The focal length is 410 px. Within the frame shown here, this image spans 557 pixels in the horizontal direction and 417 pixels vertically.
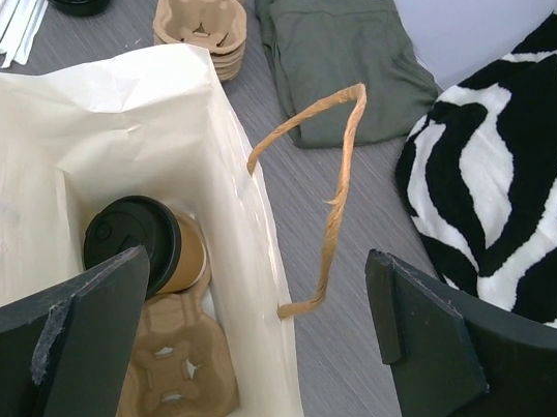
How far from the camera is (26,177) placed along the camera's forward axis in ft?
0.744

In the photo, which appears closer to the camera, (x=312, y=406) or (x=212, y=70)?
(x=212, y=70)

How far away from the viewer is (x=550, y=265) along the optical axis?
40.1cm

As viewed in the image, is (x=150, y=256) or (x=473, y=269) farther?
(x=473, y=269)

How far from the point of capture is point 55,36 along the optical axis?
51.1cm

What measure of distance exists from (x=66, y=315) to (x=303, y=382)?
38.8cm

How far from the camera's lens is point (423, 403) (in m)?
0.103

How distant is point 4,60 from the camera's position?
18.90 inches

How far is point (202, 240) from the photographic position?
40.2 cm

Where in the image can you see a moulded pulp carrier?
[176, 373]

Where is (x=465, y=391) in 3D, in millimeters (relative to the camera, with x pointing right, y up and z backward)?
(38, -37, -82)

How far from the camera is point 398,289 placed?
124 mm

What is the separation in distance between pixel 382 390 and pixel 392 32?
50.8 cm

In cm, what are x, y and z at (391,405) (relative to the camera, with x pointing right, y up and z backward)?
(12.5, -21.7, -44.8)

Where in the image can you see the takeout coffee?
(141, 241)

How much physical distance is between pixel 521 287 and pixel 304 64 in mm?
375

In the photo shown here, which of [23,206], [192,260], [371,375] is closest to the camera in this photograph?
[23,206]

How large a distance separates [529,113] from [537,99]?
0.015m

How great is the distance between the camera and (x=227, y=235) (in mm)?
303
